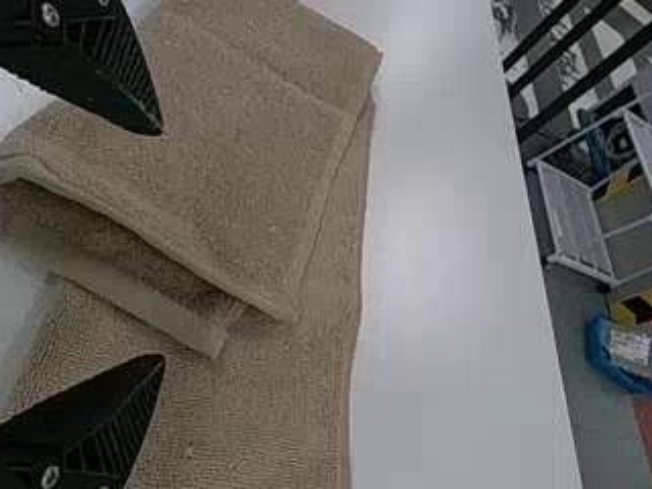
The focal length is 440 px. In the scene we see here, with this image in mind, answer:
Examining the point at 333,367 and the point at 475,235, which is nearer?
the point at 333,367

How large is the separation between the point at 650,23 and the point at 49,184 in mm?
2138

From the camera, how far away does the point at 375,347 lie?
29.9 centimetres

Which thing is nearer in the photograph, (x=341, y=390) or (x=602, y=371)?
(x=341, y=390)

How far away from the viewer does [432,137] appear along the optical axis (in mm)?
439

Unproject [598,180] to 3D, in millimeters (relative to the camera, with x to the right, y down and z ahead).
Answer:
(1405, -331, 2229)

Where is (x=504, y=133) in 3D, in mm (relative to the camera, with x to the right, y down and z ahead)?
(207, -129, 506)

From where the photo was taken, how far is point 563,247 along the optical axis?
6.047 feet

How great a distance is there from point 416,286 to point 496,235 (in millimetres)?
124

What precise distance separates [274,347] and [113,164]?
0.451ft

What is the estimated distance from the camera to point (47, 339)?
20.8 centimetres

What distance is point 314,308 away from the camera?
10.80 inches

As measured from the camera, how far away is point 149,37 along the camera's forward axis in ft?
1.023

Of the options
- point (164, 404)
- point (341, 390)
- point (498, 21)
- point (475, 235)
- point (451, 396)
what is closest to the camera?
point (164, 404)

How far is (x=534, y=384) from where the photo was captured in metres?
0.352

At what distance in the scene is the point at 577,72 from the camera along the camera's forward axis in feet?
9.514

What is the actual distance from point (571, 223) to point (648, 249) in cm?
32.6

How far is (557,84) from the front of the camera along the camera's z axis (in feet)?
8.751

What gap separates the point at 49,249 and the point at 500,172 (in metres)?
0.412

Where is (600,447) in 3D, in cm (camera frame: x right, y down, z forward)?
(96.9, 71.7, 152.5)

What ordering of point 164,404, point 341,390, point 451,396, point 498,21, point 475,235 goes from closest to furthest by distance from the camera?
1. point 164,404
2. point 341,390
3. point 451,396
4. point 475,235
5. point 498,21

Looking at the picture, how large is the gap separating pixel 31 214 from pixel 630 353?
2.001 metres

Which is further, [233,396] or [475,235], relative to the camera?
[475,235]
